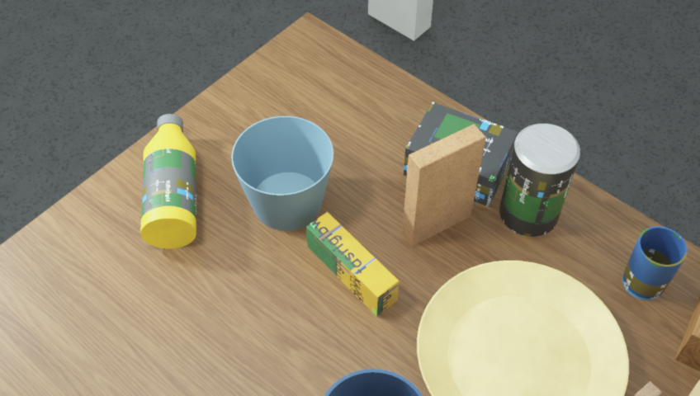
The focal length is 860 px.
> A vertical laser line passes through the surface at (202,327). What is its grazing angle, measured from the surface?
approx. 90 degrees
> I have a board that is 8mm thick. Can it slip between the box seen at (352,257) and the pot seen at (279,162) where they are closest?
yes
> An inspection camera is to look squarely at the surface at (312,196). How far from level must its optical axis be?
approx. 10 degrees
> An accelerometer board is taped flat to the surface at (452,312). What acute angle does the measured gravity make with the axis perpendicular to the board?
approx. 29 degrees
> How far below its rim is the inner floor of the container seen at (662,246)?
approx. 62mm
